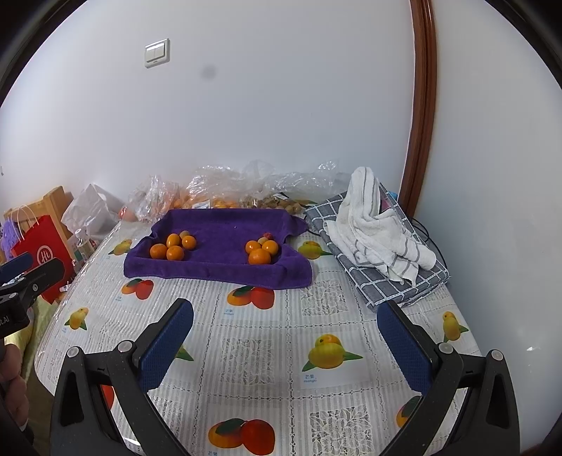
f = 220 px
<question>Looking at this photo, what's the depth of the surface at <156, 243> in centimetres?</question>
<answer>45.0 centimeters</answer>
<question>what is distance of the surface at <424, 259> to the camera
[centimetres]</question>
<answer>35.9 centimeters</answer>
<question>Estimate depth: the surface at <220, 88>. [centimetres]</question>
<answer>47.9 centimeters</answer>
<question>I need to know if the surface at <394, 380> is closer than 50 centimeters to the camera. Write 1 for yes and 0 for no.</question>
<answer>1</answer>
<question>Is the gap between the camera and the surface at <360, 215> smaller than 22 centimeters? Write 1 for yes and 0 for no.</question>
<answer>0</answer>
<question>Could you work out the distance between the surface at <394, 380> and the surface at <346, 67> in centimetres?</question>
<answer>71.1 centimeters</answer>
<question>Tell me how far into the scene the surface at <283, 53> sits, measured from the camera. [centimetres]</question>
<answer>42.4 centimeters</answer>
